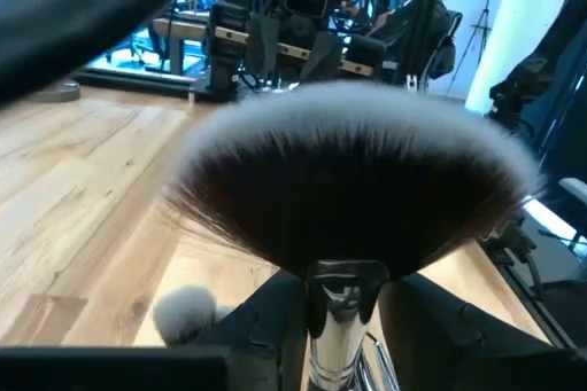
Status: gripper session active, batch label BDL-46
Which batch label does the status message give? BDL-46
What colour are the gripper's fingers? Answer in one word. Black
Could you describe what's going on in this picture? A large, fan-shaped brush with dark bristles and white tips stands up close to the camera, between the black fingers of a gripper. A smaller pale-tipped brush is behind it, over a light wood-look surface. In the background are dark equipment, a tripod and a bright panel.
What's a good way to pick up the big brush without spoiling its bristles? Grip it below the bristles.
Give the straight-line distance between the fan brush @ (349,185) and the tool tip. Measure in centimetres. 4.1 centimeters
